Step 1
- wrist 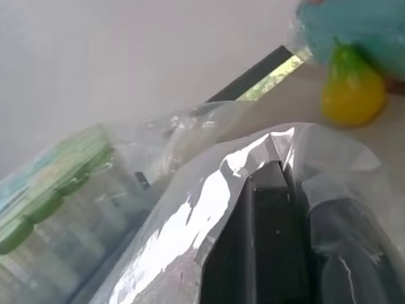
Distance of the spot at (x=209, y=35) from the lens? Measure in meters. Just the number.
0.590
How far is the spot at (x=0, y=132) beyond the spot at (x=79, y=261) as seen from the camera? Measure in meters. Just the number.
0.219
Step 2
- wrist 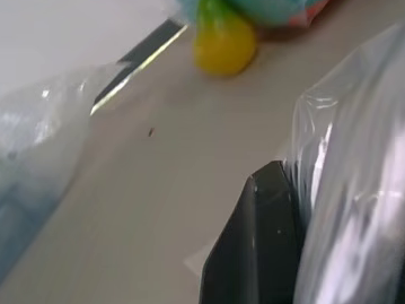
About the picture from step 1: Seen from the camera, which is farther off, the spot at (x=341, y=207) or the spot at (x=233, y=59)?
spot at (x=233, y=59)
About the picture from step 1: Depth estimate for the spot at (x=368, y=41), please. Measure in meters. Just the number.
0.378
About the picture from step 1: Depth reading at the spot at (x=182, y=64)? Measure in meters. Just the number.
0.589
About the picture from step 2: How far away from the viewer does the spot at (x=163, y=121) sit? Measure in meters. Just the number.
0.381
